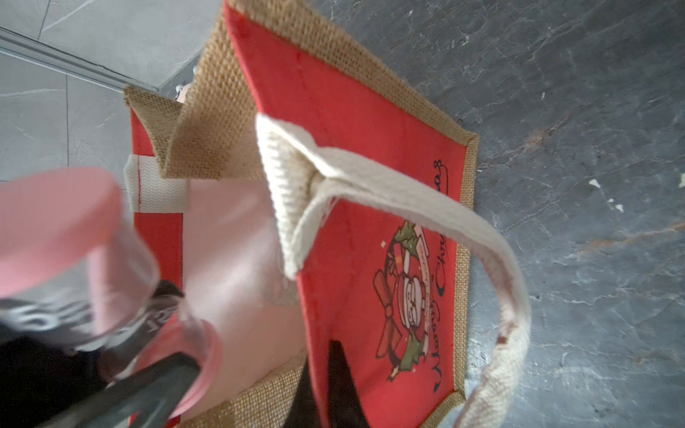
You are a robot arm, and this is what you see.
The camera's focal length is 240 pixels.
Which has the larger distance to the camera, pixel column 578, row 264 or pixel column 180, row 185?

pixel column 578, row 264

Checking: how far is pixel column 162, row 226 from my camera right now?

approximately 0.177 metres

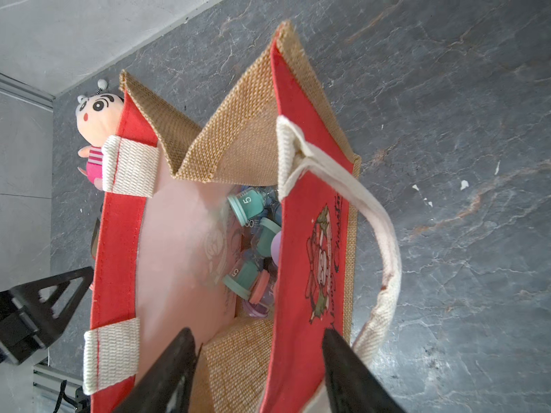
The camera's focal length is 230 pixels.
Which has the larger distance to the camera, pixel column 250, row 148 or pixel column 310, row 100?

pixel column 250, row 148

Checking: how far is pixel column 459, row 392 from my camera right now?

approximately 0.273 metres

